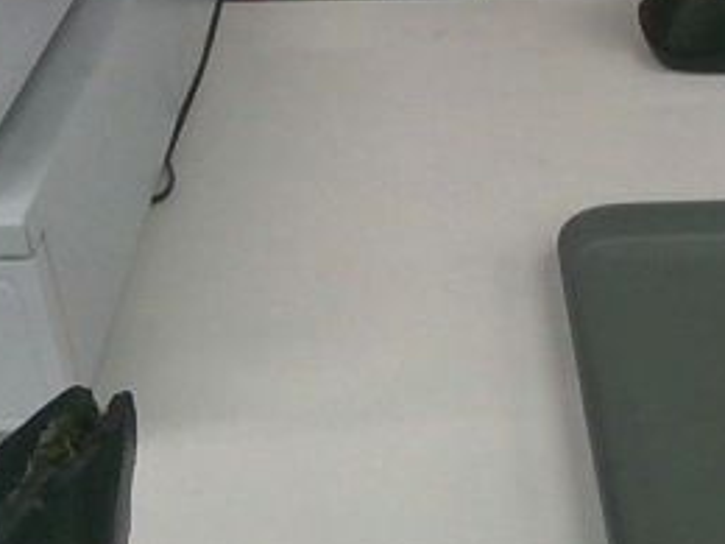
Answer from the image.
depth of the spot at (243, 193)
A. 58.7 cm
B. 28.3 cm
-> A. 58.7 cm
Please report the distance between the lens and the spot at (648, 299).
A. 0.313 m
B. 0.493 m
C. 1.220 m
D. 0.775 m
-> B. 0.493 m
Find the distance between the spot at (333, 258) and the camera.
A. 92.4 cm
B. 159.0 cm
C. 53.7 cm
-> C. 53.7 cm
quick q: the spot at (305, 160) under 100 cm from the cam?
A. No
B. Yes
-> B. Yes
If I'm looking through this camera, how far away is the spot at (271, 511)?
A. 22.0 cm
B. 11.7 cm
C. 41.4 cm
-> C. 41.4 cm
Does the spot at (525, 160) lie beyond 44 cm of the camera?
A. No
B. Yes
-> B. Yes
